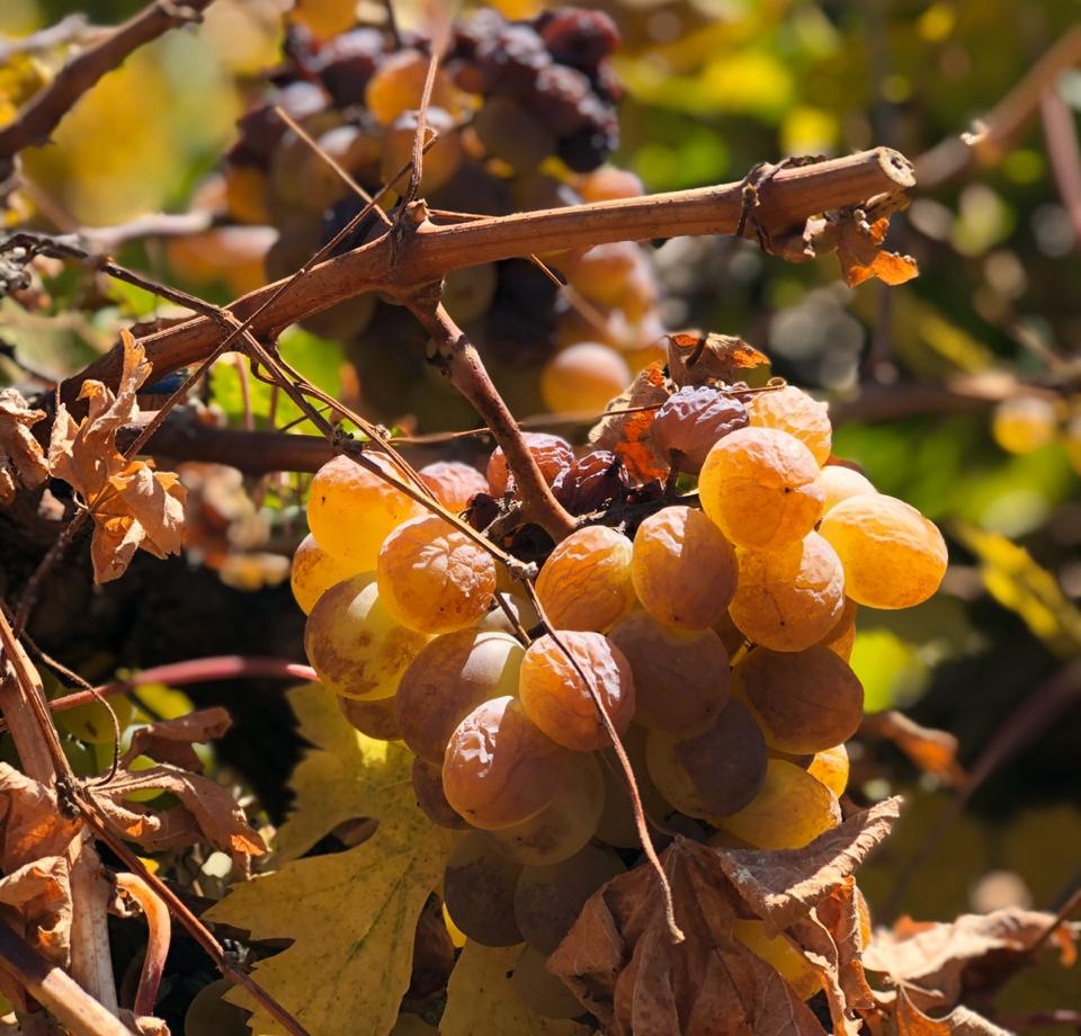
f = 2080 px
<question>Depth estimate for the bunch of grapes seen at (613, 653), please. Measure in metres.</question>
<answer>Approximately 0.315 metres</answer>
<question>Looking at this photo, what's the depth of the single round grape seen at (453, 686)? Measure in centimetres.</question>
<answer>Approximately 32.2 centimetres</answer>
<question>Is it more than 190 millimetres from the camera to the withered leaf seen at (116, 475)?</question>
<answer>Yes</answer>
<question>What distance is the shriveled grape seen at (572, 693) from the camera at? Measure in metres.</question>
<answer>Approximately 0.308 metres</answer>
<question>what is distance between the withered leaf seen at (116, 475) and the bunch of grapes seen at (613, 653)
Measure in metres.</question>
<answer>Approximately 0.083 metres</answer>
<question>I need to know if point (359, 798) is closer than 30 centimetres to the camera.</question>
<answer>No</answer>
